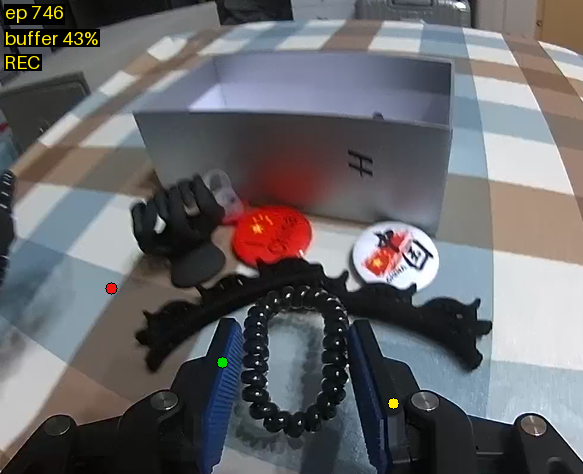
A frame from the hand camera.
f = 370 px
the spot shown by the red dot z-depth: 190 mm
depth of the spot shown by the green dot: 94 mm
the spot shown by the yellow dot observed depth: 77 mm
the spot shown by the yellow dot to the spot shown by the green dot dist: 46 mm
